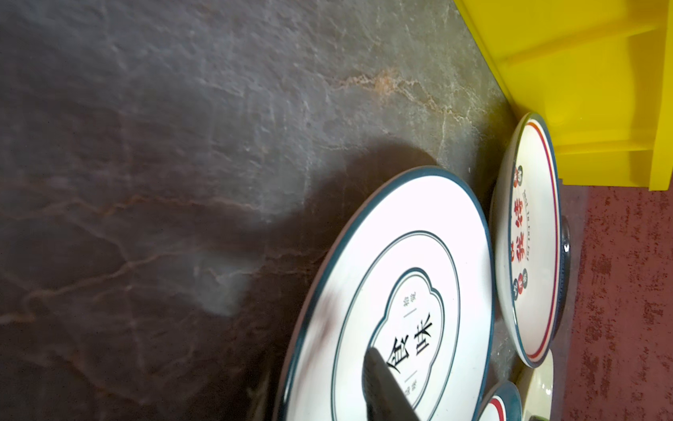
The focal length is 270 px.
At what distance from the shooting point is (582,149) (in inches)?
11.18

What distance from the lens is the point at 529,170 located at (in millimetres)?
282

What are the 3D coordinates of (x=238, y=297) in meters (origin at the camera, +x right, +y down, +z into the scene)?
(-0.033, 0.027, 0.088)

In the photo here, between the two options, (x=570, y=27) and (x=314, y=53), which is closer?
(x=314, y=53)

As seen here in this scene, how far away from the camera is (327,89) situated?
0.109 metres

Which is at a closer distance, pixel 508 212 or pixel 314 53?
pixel 314 53

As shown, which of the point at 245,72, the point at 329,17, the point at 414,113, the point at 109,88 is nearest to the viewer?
the point at 109,88

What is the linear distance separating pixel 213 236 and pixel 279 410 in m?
0.052

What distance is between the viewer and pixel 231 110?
8.3 centimetres

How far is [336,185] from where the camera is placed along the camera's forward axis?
4.56 inches

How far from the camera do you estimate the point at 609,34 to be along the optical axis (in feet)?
0.544

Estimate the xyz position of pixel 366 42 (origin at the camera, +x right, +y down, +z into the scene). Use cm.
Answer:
(1.4, -7.2, 12.4)

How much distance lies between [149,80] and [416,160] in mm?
130

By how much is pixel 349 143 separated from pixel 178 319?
0.089 metres

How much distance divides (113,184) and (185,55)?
1.52 inches

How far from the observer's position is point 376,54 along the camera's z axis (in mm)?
129

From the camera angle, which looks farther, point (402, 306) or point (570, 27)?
point (570, 27)

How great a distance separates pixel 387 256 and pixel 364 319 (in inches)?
1.14

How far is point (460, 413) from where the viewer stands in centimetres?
18.3

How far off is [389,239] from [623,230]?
0.802 m

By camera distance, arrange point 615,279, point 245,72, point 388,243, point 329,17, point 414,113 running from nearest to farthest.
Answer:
point 245,72
point 329,17
point 388,243
point 414,113
point 615,279

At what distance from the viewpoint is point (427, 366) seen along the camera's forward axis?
166mm

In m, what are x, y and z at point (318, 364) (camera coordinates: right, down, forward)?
(-0.007, 0.055, 0.103)
